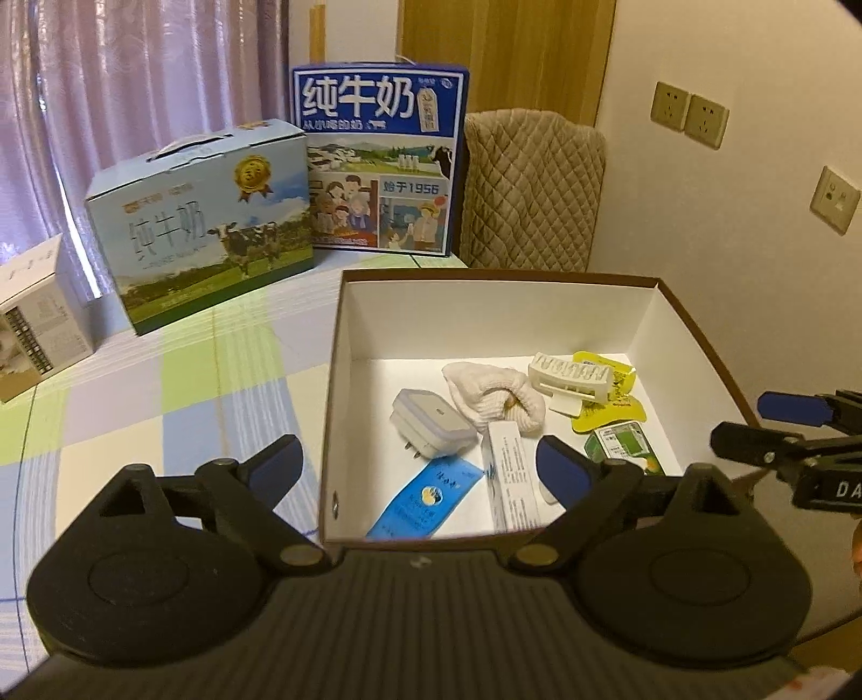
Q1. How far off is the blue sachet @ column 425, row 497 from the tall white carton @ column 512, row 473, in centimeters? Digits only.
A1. 7.5

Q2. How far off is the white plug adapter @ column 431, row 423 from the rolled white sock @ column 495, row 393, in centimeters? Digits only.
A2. 6.8

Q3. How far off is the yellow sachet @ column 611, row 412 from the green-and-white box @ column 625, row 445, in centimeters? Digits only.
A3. 4.4

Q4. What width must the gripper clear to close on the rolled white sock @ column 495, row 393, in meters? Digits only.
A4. 0.050

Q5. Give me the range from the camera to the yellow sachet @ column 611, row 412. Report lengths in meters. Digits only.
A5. 0.368

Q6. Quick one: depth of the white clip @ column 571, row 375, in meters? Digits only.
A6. 0.376

